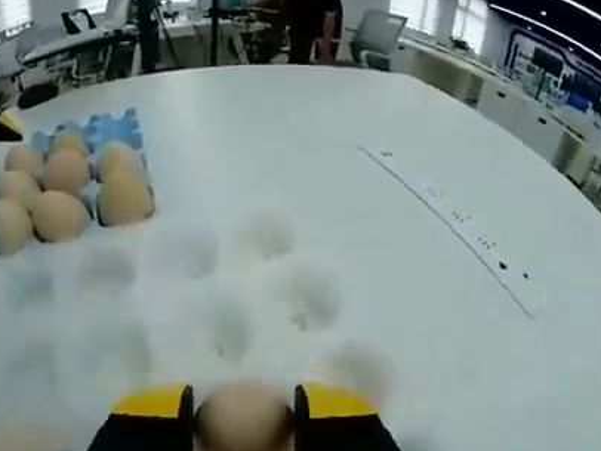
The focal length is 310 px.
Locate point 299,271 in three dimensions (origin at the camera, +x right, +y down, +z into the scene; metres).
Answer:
(0.000, 0.031, 0.212)

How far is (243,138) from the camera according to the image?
365mm

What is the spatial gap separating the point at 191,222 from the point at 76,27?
2512 mm

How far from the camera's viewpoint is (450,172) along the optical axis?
396 mm

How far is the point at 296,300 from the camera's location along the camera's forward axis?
0.186 metres

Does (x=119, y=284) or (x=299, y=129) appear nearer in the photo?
(x=119, y=284)

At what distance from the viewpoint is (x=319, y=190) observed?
0.989 feet

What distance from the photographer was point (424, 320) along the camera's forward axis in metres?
0.203

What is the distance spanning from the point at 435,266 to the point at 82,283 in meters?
0.261

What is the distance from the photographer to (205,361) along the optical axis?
13.4cm

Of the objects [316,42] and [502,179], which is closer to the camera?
[502,179]

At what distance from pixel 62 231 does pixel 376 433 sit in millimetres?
209

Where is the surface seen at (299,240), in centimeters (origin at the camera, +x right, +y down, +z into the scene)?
(0.0, 1.1, 24.1)

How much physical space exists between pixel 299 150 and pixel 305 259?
0.576 ft

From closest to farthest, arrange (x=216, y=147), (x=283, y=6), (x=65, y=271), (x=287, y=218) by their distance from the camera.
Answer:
(x=65, y=271) → (x=287, y=218) → (x=216, y=147) → (x=283, y=6)

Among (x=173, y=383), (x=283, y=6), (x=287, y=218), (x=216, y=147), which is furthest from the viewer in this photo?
(x=283, y=6)

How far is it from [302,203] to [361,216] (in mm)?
55

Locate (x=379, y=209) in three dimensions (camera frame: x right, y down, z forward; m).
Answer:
(0.076, -0.016, 0.294)

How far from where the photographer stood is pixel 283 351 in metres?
0.153

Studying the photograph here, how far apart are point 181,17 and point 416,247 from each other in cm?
282.3

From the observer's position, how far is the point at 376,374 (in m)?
0.167

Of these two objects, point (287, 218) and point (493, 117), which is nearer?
point (287, 218)

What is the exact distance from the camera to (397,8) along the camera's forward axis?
3793 mm
